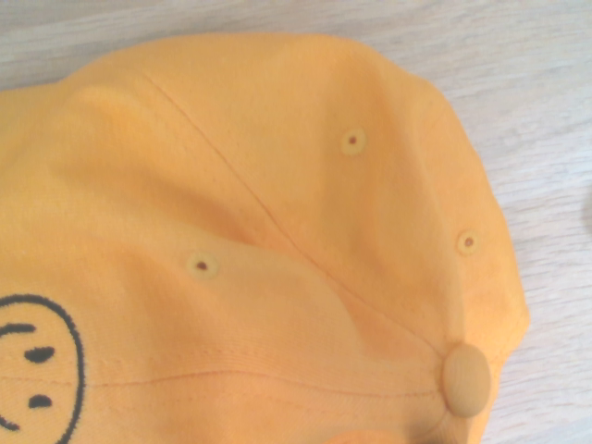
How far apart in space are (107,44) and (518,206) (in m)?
0.159

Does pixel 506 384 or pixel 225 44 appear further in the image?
pixel 506 384

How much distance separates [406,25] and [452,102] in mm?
32

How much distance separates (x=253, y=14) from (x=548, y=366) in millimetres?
179

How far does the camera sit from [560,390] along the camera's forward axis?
0.232 metres

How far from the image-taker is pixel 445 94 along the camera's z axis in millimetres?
205

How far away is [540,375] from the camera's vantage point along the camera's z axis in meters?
0.230

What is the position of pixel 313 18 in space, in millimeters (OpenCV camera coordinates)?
(5, -68, 193)

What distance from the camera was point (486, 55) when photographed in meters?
0.205

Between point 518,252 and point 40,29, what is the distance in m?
0.188

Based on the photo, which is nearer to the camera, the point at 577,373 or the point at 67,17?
the point at 67,17

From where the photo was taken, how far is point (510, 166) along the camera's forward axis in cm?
21.3

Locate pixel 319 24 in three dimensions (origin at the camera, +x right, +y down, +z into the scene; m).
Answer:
(0.008, -0.067, 0.194)

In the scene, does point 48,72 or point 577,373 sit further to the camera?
point 577,373

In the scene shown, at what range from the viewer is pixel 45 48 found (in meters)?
0.183

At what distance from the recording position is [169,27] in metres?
0.188

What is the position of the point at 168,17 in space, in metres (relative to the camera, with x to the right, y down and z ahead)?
(-0.043, -0.066, 0.187)

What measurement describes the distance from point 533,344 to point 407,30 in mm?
133

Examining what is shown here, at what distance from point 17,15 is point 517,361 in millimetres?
221

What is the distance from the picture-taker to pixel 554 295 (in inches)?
8.85

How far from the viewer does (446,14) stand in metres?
0.200
